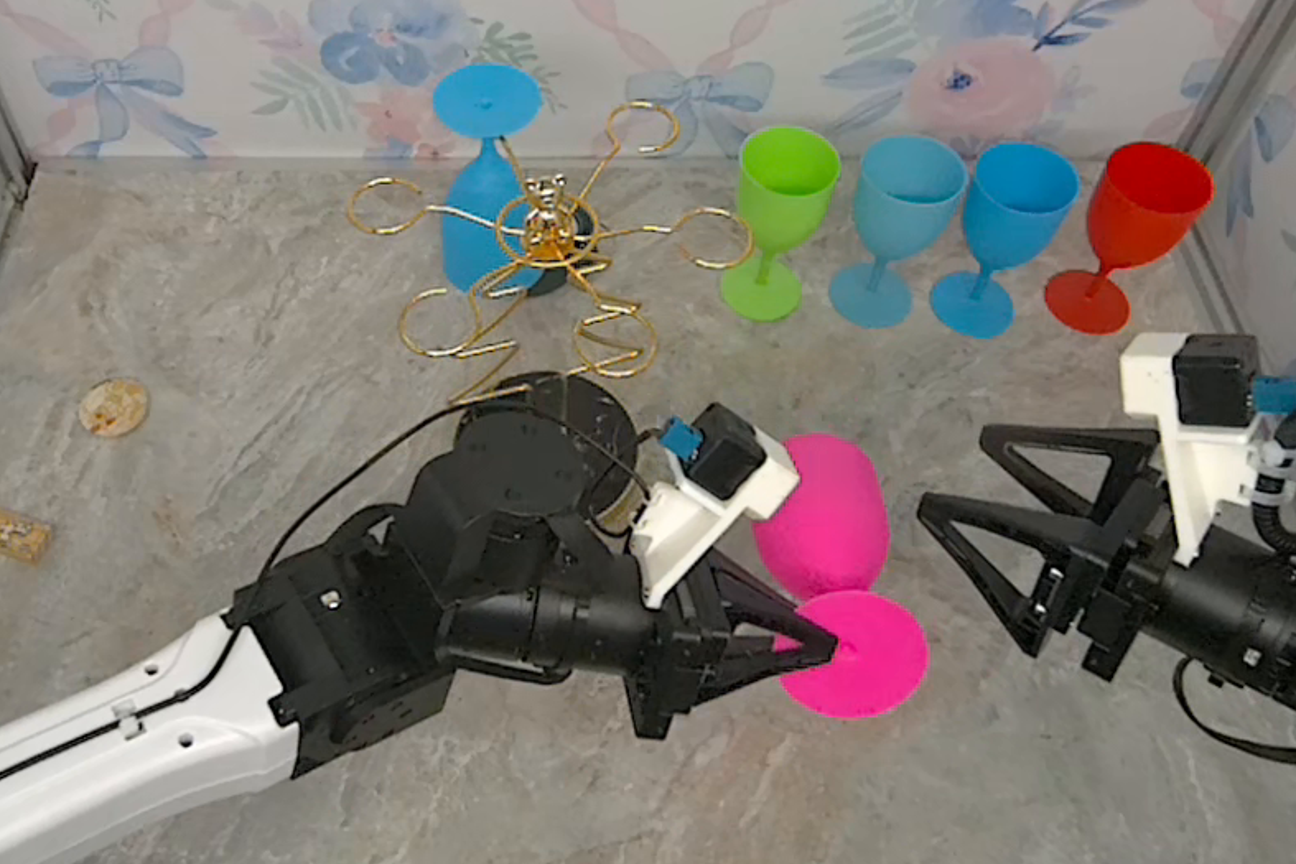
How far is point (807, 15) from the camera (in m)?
1.138
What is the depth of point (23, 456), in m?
1.027
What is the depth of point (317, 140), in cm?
124.1
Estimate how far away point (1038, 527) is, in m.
0.522
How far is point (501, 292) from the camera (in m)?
0.824
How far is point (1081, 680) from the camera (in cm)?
90.9
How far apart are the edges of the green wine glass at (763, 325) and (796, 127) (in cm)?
19.8
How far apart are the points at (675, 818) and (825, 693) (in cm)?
28.5
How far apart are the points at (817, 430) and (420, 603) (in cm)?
59.4
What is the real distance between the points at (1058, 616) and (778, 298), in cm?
62.9
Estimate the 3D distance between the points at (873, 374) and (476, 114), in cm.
46.1
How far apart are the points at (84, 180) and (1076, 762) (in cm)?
100.8
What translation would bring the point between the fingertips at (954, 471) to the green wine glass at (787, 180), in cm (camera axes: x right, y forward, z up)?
0.5, 41.1, 17.9
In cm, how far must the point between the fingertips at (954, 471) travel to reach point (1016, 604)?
7.3
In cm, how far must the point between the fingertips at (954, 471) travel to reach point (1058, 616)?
9.2
